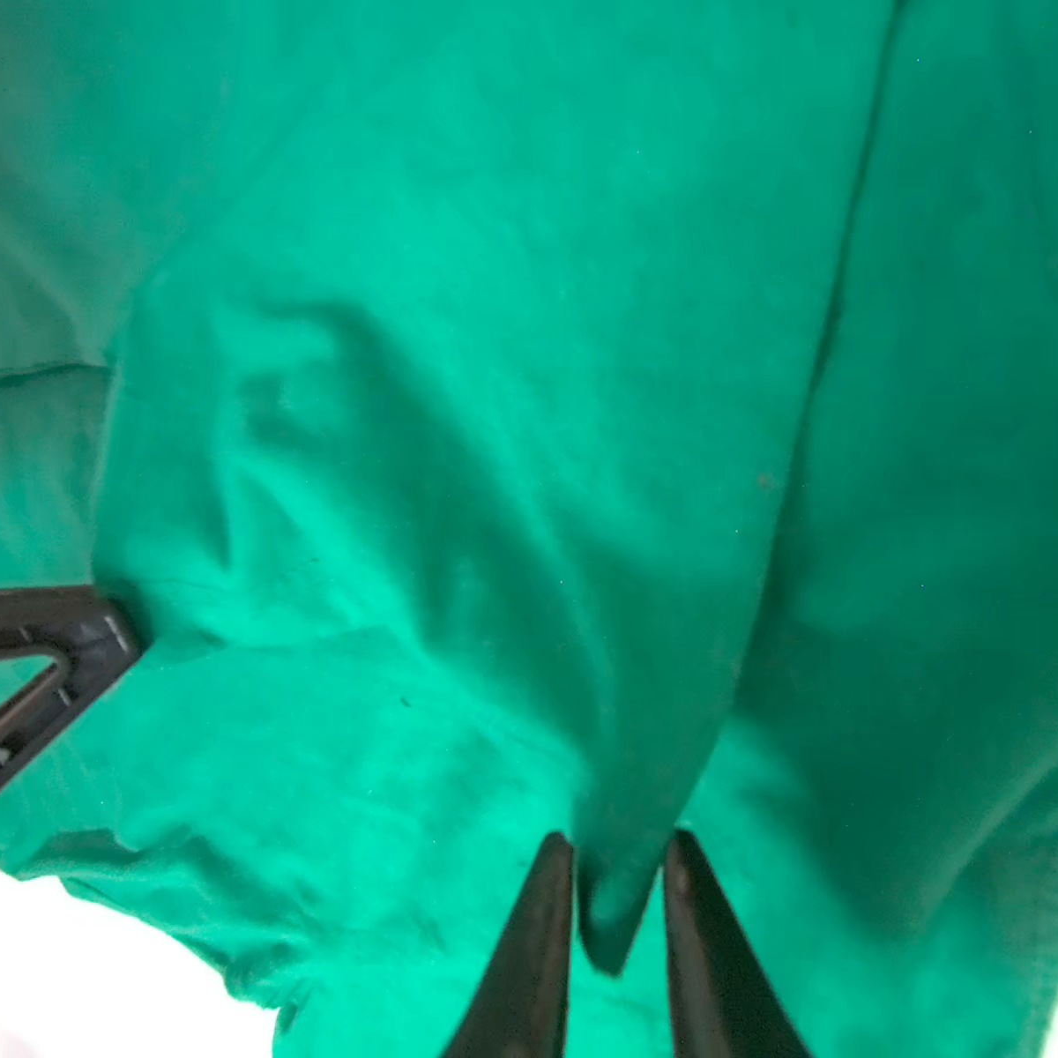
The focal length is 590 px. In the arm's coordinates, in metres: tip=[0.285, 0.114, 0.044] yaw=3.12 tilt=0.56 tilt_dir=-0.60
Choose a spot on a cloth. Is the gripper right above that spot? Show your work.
Cloth: at (664, 413)
Where the gripper would land: (671, 778)
Gap right in the picture ≈ -0.001 m
Gap up in the picture ≈ 0.066 m
Picture right, in the arm's axes = (cos(yaw), sin(yaw)) = (cos(3.12), sin(3.12)) = (-1.000, 0.022)
Picture up, in the arm's axes = (-sin(yaw), cos(yaw)) = (-0.022, -1.000)
Move = gap right × picture right + gap up × picture up = -0.001 × (-1.000, 0.022) + 0.066 × (-0.022, -1.000) = (0.000, -0.066) m
Target = tip + move = (0.285, 0.114) + (0.000, -0.066) = (0.285, 0.048) m
Distance to move = √(0.000² + (-0.066)²) = 0.066 m
Lined up (within 0.02 m)? 0.066 ≥ 0.02, so no
